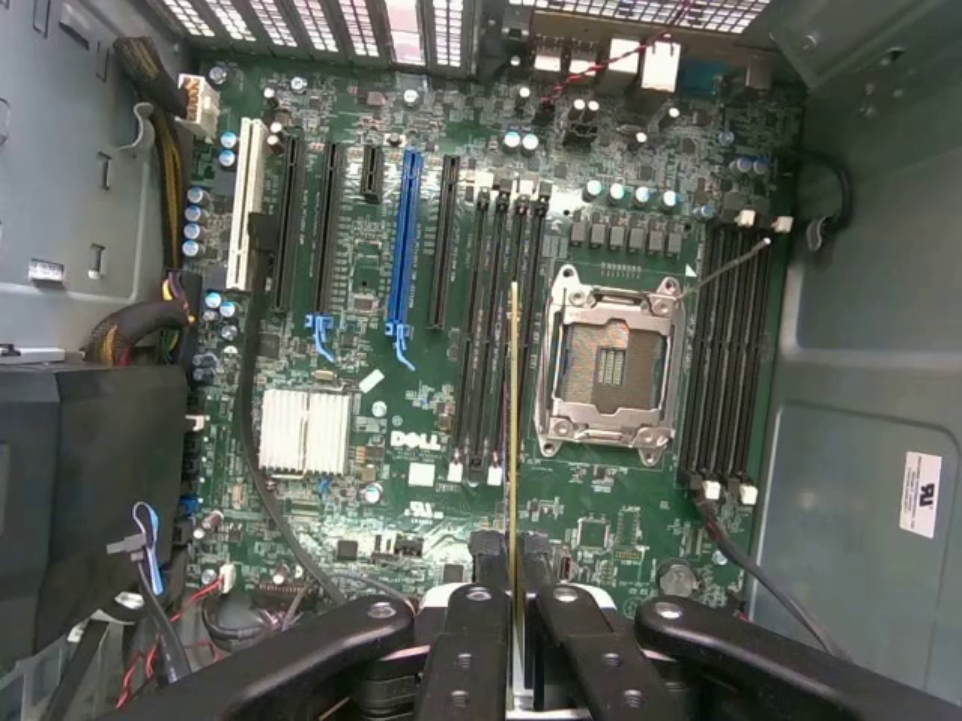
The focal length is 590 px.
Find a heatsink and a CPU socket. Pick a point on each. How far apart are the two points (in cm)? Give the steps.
Heatsink: pixel (305, 427), depth ≈ 31.1 cm
CPU socket: pixel (612, 349), depth ≈ 31.9 cm
Difference in the image plane ≈ 16.8 cm
Depth difference = 31.9 - 31.1 = 0.8 cm
Straight-line distance = sqrt(difference in the image plane^2 + depth difference^2) = sqrt(16.8^2 + 0.8^2) = 16.8 cm
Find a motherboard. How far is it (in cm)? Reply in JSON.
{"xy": [415, 194], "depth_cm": 31.0}
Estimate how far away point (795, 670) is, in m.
0.08
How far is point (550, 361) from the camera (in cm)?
31.9
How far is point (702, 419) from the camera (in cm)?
32.4
